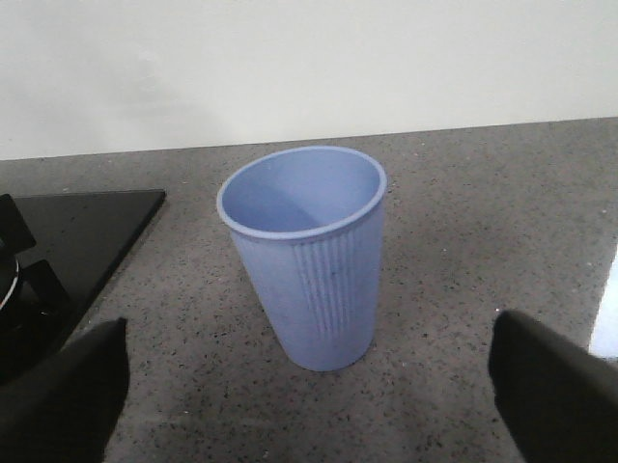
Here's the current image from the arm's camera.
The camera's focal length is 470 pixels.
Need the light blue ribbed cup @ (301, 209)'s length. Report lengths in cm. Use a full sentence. The true length of the light blue ribbed cup @ (301, 209), not its pixel size, is 11.7 cm.
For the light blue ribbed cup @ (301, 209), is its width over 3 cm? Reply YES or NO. YES
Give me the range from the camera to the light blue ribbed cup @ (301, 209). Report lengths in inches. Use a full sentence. The light blue ribbed cup @ (301, 209) is at a depth of 10.7 in.
